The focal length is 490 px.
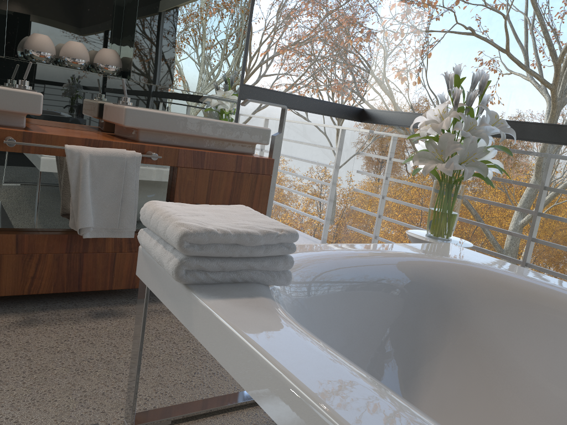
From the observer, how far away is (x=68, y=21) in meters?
2.45

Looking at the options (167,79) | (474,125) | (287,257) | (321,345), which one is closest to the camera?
(321,345)

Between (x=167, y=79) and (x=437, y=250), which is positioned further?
(x=167, y=79)

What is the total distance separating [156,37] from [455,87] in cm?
146

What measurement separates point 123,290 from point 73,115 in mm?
870

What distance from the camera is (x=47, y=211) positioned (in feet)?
6.54

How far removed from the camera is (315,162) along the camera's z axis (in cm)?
859

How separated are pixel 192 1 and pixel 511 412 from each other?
2294mm

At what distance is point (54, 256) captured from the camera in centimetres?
200

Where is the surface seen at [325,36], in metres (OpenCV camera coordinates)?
(1.27, -5.21, 14.97)

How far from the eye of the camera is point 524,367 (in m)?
1.51

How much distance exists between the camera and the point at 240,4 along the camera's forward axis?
8.84ft

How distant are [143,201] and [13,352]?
81cm

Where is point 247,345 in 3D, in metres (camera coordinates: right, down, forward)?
(-0.06, 0.23, 0.84)

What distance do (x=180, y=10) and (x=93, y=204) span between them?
1.16m

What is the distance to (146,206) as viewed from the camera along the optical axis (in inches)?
49.3

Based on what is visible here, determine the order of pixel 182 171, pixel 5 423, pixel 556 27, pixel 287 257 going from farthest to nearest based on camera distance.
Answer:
pixel 556 27, pixel 182 171, pixel 5 423, pixel 287 257

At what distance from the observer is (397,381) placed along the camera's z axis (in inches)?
60.9

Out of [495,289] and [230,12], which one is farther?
[230,12]

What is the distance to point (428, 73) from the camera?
5.30m

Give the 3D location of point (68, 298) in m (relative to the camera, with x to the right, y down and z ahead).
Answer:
(-0.93, 0.40, 2.14)

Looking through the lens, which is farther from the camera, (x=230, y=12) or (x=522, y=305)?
(x=230, y=12)

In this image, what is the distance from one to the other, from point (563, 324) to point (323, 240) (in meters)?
6.92
